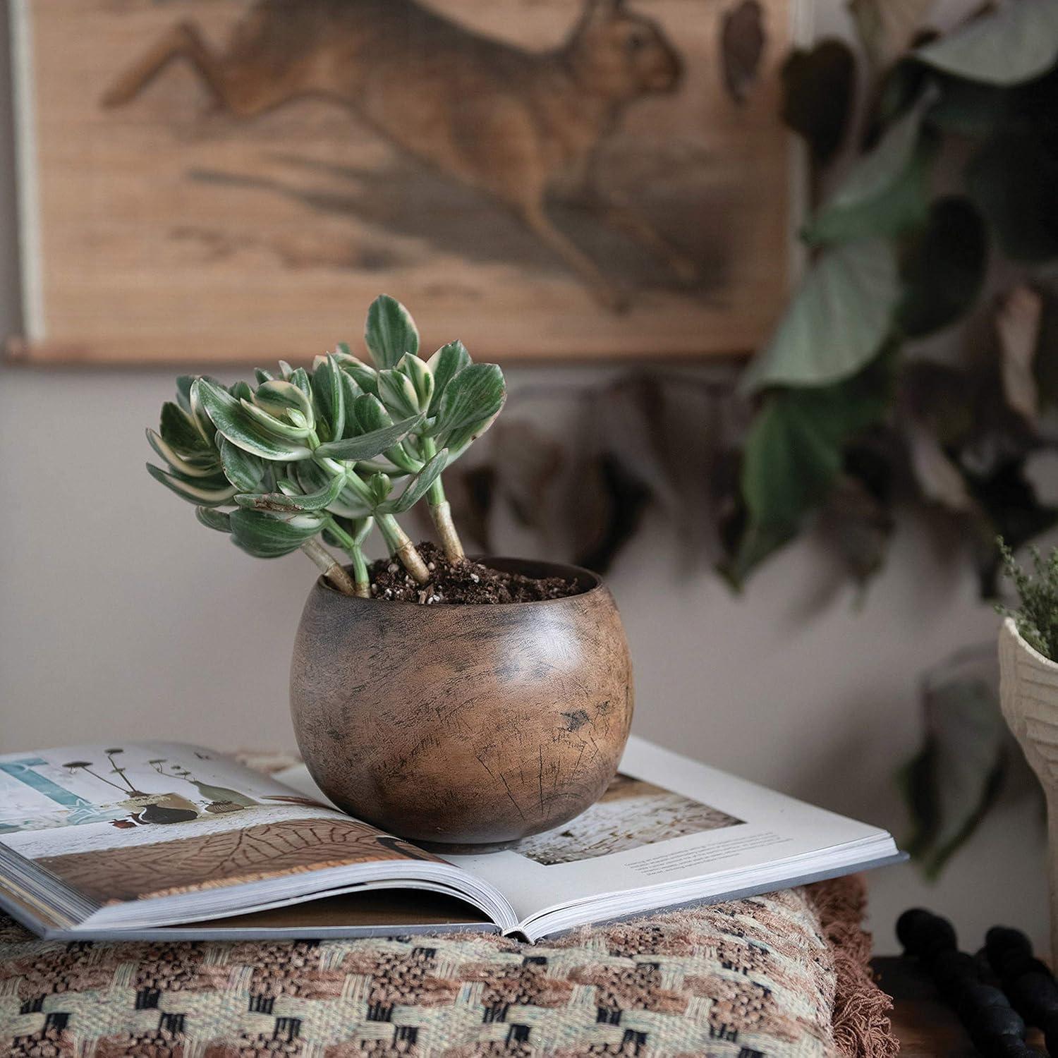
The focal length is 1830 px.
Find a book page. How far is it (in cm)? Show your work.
Position in the image: (661, 835)
Edges: (448, 860), (884, 831)
Span in the image = √((884 − 448)² + (860 − 831)²) = 437 px
Real span ≈ 18.2 cm
Distance = focal length × real span ÷ span in the image = 1830 × 18.2 ÷ 437 = 76.2 cm
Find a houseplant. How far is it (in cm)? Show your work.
Position in the image: (414, 613)
Edges: (266, 372), (549, 824)
Span in the image = √((549 − 266)² + (824 − 372)²) = 533 px
Real span ≈ 20.8 cm
Distance = focal length × real span ÷ span in the image = 1830 × 20.8 ÷ 533 = 71.4 cm
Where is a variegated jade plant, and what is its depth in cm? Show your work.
Position in the image: (331, 448)
Edges: (156, 479), (503, 403)
Span in the image = √((503 − 156)² + (479 − 403)²) = 355 px
Real span ≈ 13.9 cm
Distance = focal length × real span ÷ span in the image = 1830 × 13.9 ÷ 355 = 71.7 cm
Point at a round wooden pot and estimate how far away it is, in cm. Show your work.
Position in the image: (465, 707)
Edges: (293, 713), (633, 700)
Span in the image = √((633 − 293)² + (713 − 700)²) = 340 px
Real span ≈ 13.2 cm
Distance = focal length × real span ÷ span in the image = 1830 × 13.2 ÷ 340 = 71.0 cm
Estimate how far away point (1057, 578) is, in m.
0.765
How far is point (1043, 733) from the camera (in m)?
0.743
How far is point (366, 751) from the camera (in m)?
0.707
